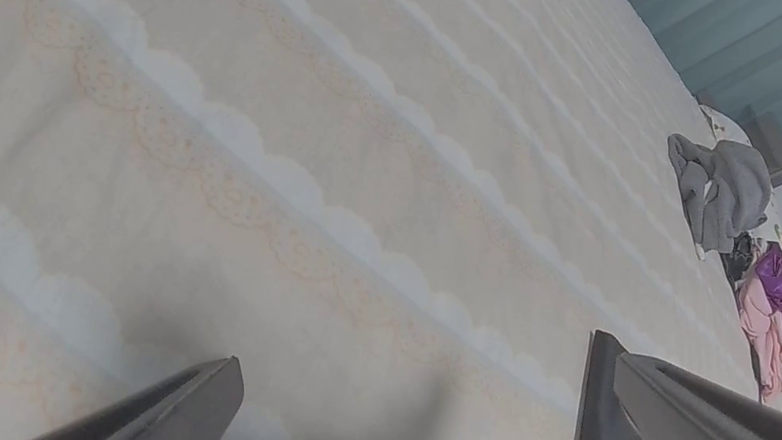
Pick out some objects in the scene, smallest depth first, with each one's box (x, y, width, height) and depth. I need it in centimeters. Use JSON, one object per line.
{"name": "gray cloth", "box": [668, 134, 104, 118], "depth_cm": 50.6}
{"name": "black cloth", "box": [721, 233, 33, 58], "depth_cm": 60.1}

